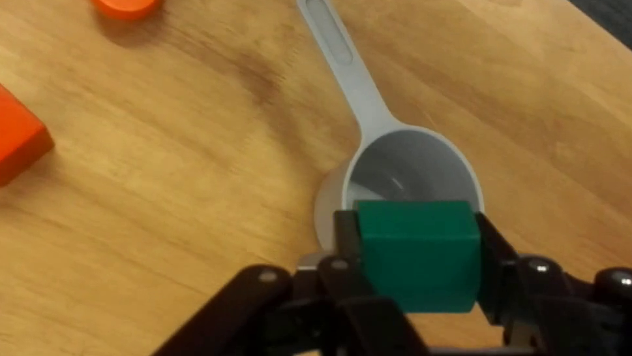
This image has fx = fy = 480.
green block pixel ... x=421, y=263
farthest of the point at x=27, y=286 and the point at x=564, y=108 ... The point at x=564, y=108.
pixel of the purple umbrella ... Not in frame.
